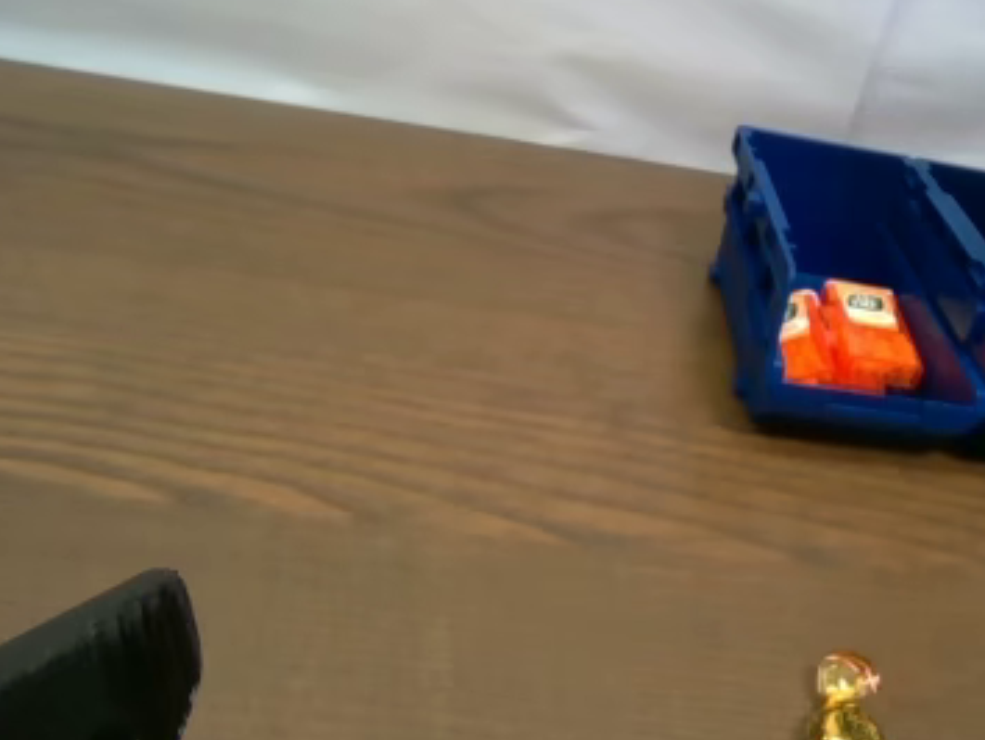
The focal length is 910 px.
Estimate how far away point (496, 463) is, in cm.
35.6
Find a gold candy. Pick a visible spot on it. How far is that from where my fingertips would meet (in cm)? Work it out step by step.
Where the fingertips would meet: pixel (614, 636), depth: about 9.6 cm
Gold candy: pixel (847, 727), depth: about 27.1 cm
Forward = object depth - fingertip depth = 27.1 - 9.6 = 17.5 cm
Right of the fingertips: about 7.1 cm
Down from the fingertips: about 9.2 cm
Total distance = sqrt(forward^2 + right^2 + down^2) = sqrt(17.5^2 + 7.1^2 + 9.2^2) = 21.0 cm
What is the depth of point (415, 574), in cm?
30.3
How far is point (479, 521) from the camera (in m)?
0.328
